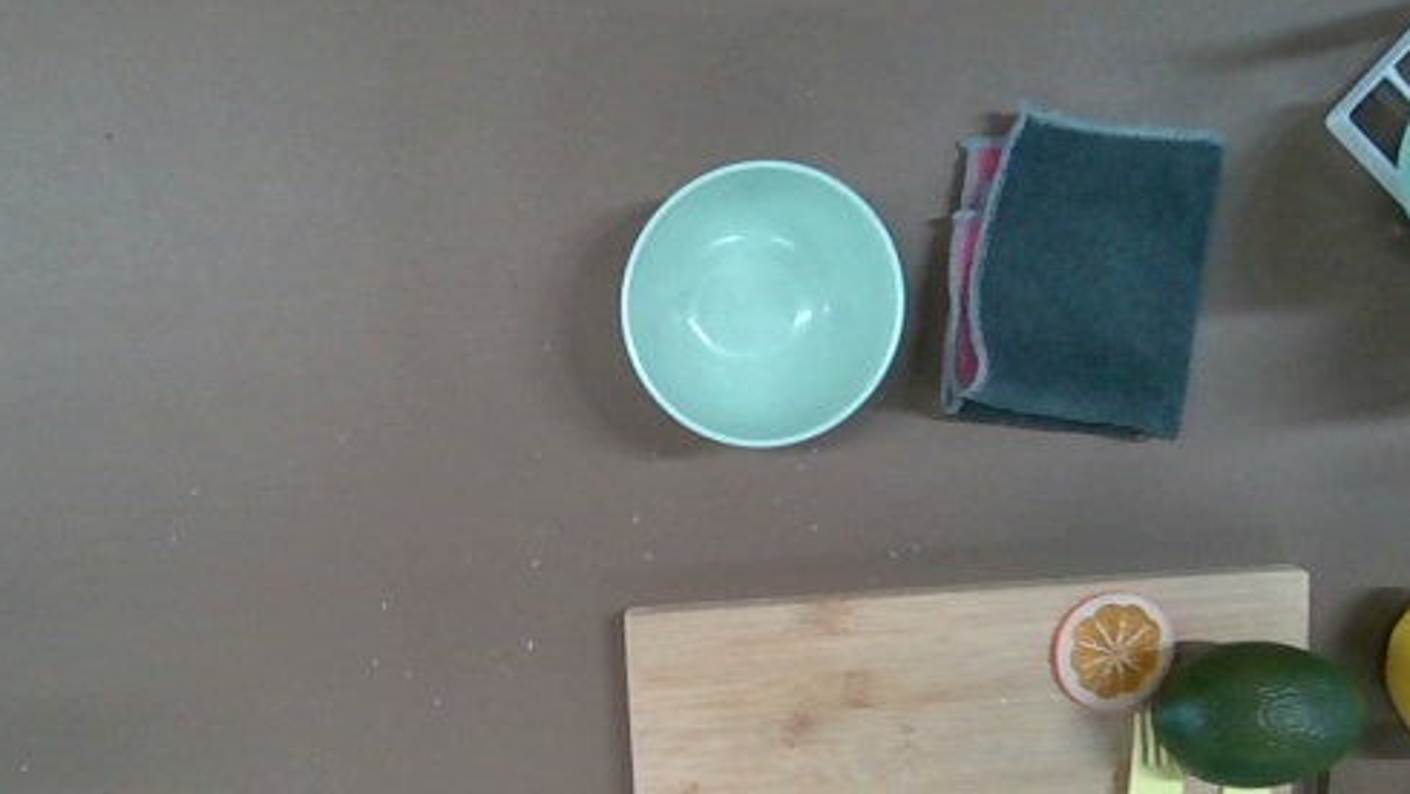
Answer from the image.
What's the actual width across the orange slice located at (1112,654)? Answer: About 5.6 cm.
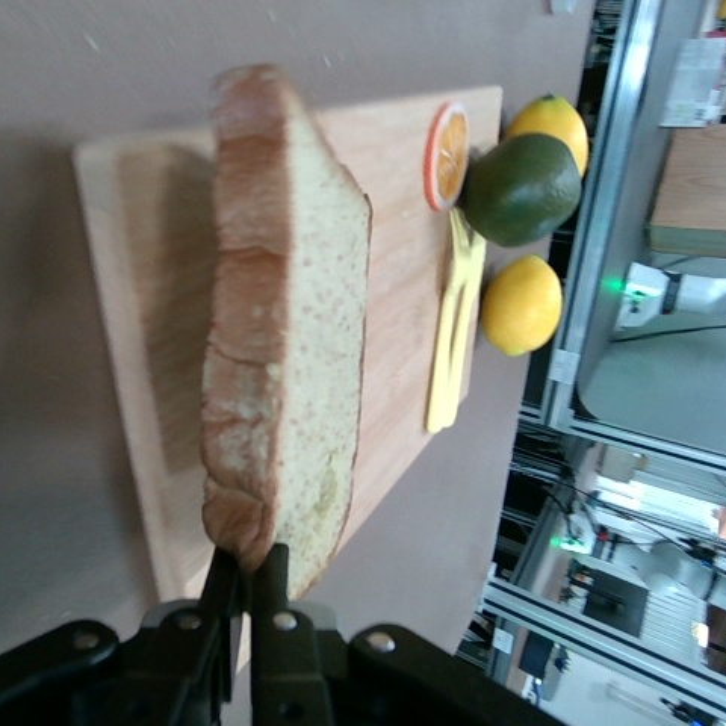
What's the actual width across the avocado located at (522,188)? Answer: About 6.7 cm.
